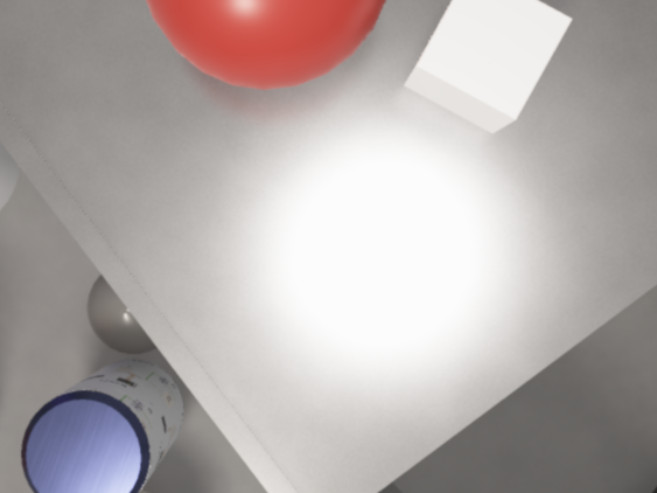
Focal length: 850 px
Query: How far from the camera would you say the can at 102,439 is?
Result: roughly 418 millimetres
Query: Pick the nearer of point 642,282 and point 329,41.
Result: point 329,41
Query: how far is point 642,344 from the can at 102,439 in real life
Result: roughly 336 millimetres
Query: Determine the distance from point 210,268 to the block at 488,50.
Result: roughly 113 millimetres
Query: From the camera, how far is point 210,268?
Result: roughly 288 millimetres
